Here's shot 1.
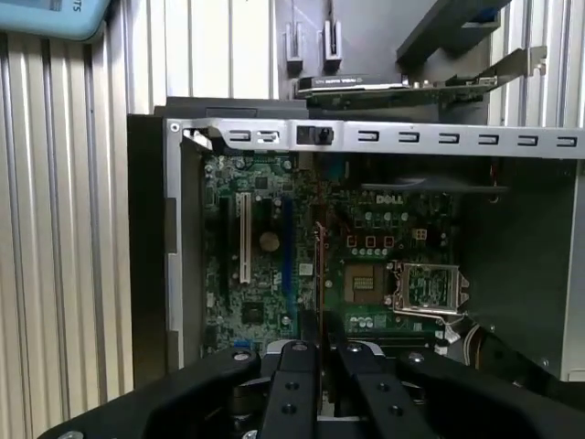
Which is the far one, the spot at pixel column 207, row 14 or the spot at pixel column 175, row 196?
the spot at pixel column 207, row 14

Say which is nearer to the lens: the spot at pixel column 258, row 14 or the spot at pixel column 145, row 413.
the spot at pixel column 145, row 413

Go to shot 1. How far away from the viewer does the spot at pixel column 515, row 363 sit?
15.0 inches

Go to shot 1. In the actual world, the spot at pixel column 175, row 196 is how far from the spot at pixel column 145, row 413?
5.4 inches

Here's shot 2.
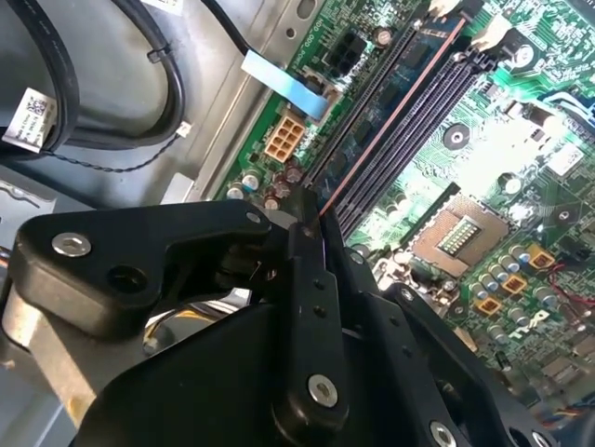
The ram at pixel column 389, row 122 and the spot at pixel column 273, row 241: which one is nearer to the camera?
the spot at pixel column 273, row 241

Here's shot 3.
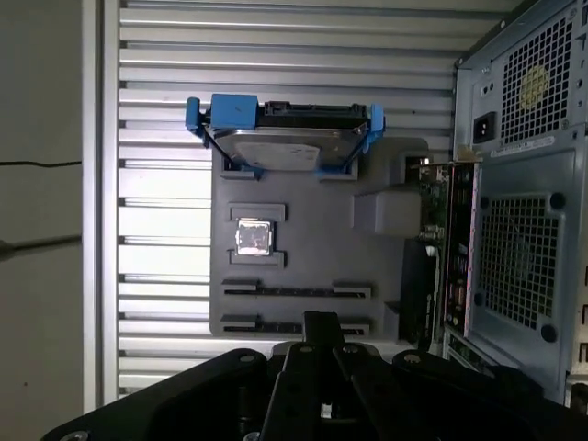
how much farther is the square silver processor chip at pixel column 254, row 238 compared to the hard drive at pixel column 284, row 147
3.9 inches

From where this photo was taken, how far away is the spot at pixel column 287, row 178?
14.2 inches

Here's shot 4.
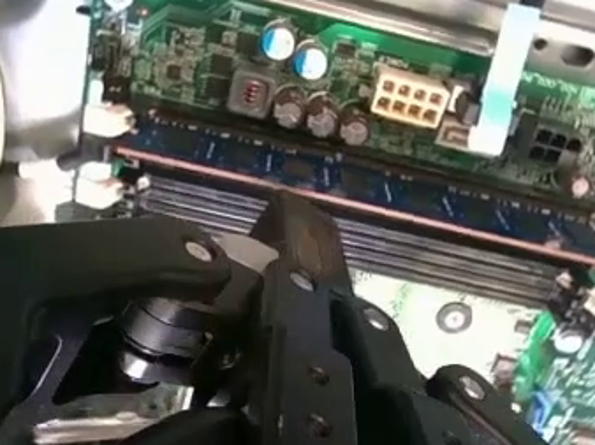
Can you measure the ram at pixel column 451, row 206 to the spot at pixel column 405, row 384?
3.3 inches

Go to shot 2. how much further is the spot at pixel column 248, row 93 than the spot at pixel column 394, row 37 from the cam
0.9 inches

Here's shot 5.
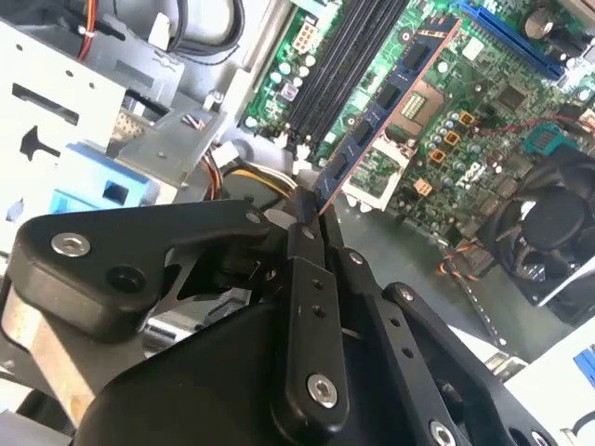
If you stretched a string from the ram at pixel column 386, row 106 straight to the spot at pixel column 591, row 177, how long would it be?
7.4 inches

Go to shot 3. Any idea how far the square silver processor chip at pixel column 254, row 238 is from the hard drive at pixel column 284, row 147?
4.9 inches

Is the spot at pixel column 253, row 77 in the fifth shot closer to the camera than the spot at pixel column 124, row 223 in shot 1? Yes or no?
yes

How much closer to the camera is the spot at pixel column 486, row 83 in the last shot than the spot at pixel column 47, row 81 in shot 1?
2.4 inches

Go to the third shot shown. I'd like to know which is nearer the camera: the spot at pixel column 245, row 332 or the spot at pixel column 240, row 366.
the spot at pixel column 240, row 366

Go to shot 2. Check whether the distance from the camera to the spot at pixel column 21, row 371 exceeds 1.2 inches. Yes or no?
yes

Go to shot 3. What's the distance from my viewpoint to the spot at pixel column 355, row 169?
12.8 inches

